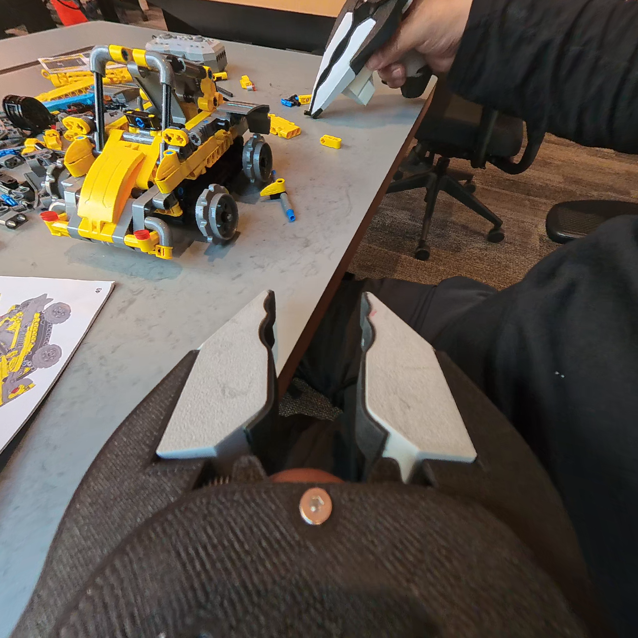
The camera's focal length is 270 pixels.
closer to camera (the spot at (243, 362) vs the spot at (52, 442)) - the spot at (243, 362)
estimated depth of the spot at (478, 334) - 0.196 m
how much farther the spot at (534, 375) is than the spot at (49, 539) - 0.041 m
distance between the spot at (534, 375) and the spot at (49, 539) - 0.233 m
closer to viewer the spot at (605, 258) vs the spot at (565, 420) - the spot at (565, 420)
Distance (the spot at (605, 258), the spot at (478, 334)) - 0.078 m
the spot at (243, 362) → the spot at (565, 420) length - 0.147 m
